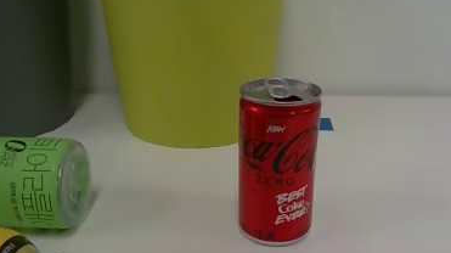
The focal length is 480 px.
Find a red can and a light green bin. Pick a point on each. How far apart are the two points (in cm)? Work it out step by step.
Red can: pixel (278, 159), depth: about 29.6 cm
Light green bin: pixel (190, 10), depth: about 40.5 cm
Offset across the image: about 14.5 cm
Depth offset = 40.5 - 29.6 = 10.9 cm
Distance = sqrt(offset across the image^2 + depth offset^2) = sqrt(14.5^2 + 10.9^2) = 18.1 cm
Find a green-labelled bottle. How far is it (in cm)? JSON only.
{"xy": [20, 183], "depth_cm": 30.7}
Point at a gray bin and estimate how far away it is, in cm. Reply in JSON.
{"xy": [12, 17], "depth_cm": 43.2}
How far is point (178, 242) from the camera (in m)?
0.33
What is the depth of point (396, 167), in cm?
44.1
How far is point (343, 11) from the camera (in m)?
0.58
